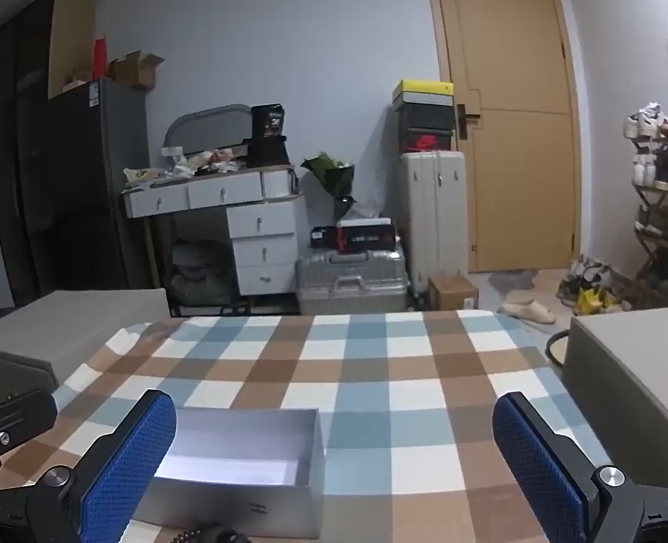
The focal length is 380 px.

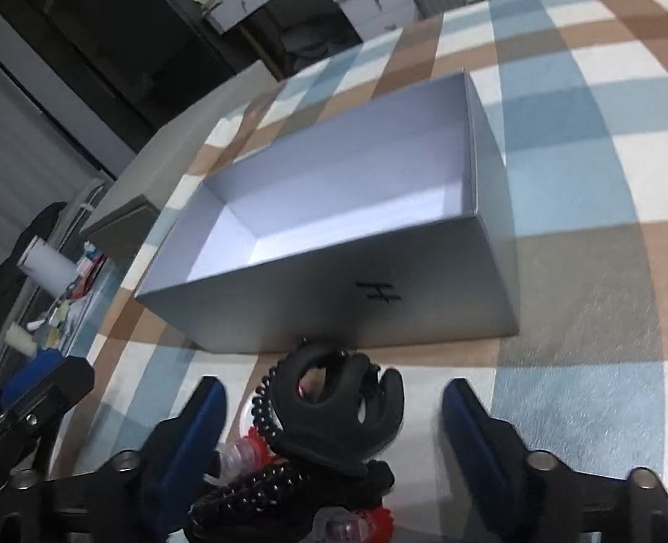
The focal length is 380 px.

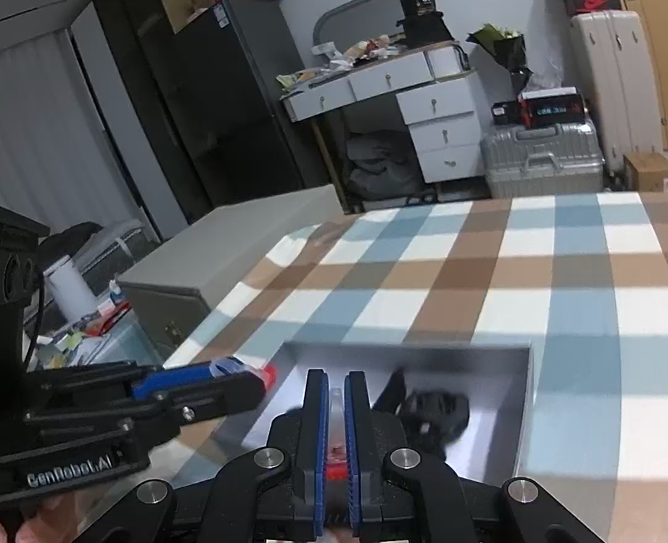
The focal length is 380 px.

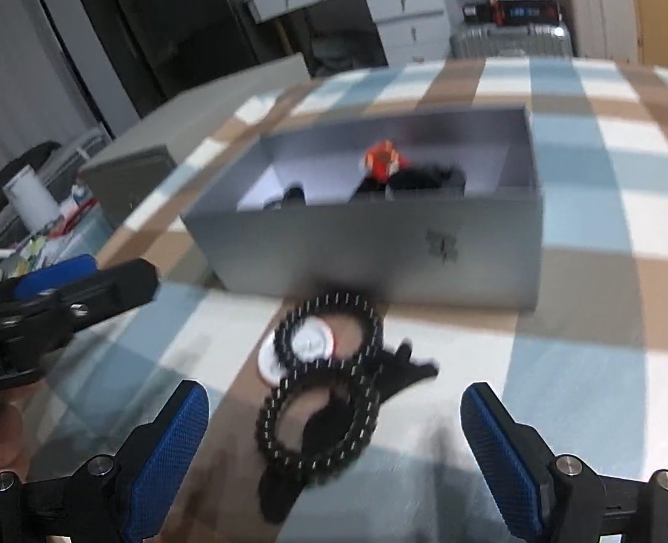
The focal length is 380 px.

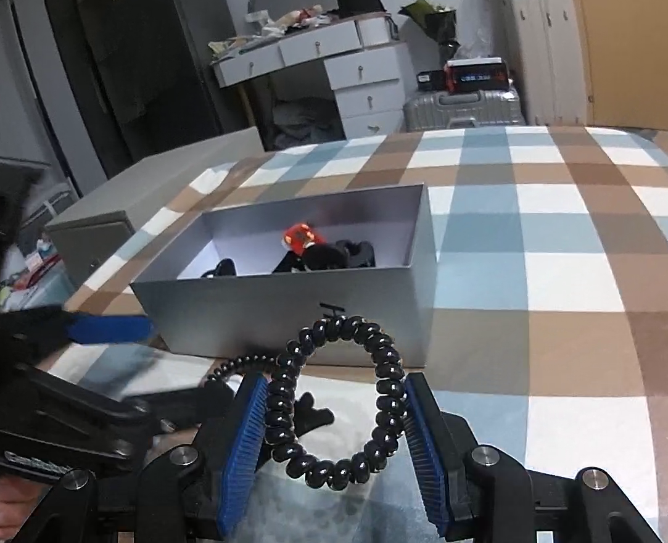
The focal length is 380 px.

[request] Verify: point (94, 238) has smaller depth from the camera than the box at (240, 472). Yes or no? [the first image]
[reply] no
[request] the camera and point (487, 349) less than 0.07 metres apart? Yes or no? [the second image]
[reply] no
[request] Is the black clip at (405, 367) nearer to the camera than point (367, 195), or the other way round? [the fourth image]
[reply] black clip at (405, 367)
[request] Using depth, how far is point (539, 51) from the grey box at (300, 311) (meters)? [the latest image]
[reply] 1.60
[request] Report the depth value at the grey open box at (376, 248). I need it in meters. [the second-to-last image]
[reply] 0.16
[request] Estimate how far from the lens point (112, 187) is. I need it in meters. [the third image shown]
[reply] 2.91
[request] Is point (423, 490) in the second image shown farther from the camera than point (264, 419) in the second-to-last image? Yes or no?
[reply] no
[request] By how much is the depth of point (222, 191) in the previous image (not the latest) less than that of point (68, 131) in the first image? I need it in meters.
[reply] 1.49
